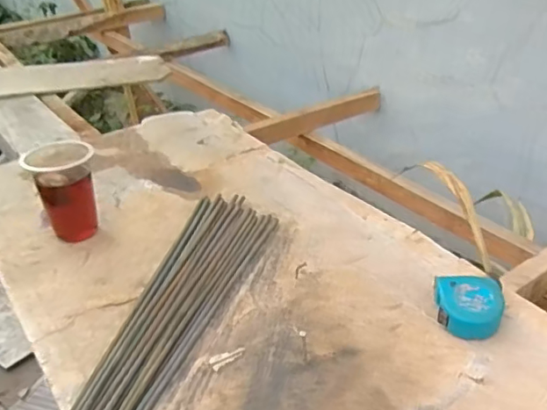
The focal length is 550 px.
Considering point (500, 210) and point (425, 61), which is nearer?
point (500, 210)

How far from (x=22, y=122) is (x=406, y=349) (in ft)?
3.35

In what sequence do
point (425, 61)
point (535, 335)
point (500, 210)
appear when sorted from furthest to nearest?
point (425, 61)
point (500, 210)
point (535, 335)

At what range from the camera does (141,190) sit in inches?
38.90

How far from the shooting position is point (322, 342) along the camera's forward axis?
65.4cm

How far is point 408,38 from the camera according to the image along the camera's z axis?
1.40 metres

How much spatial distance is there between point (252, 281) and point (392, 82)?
967mm

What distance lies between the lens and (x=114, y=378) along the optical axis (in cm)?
62.4

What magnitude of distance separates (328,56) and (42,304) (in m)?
1.22

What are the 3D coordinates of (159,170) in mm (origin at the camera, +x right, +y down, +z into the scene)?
(-200, -64, 1052)

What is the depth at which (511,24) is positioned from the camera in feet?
3.73

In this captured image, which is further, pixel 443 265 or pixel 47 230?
pixel 47 230

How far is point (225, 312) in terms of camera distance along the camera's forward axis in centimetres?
71.2

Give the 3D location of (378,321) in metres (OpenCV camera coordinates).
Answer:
(0.132, 0.144, 0.677)

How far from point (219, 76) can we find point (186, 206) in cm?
138.4

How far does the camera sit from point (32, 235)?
0.89 metres

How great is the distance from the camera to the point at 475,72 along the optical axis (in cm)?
126.9

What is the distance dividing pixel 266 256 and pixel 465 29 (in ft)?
2.64

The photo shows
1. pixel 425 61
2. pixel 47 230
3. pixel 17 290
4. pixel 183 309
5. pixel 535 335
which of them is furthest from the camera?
pixel 425 61

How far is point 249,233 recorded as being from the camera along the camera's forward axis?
0.84m

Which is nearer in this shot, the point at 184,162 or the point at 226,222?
the point at 226,222

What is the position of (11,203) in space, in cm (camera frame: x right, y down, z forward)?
(-41.1, -0.6, 97.1)

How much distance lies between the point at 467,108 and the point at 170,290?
36.52 inches
